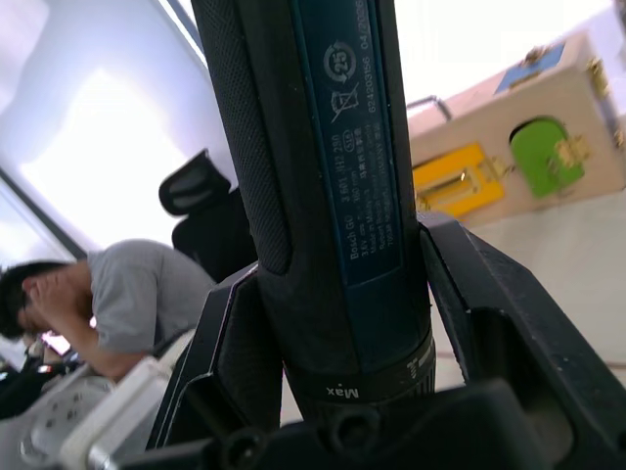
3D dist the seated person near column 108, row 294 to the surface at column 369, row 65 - 101.0 centimeters
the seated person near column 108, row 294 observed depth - 91.7 centimeters
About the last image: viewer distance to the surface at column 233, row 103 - 6.1 centimeters
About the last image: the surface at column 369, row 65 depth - 6.0 centimeters
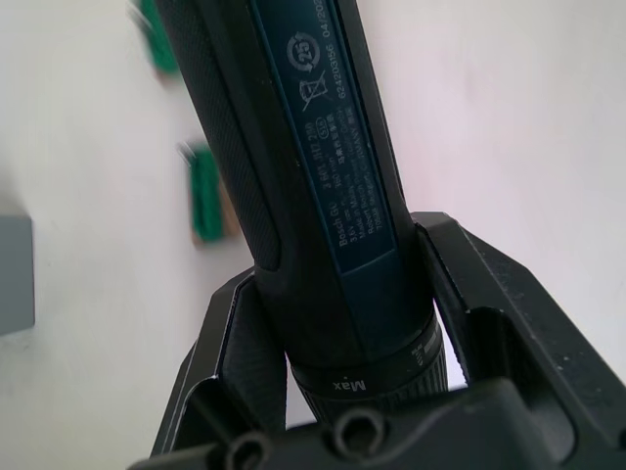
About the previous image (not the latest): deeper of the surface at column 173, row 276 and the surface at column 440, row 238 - the surface at column 173, row 276
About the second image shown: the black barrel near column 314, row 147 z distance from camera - 6.1 centimeters
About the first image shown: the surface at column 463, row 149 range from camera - 40.0 centimeters
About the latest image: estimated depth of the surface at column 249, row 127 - 6.0 centimeters
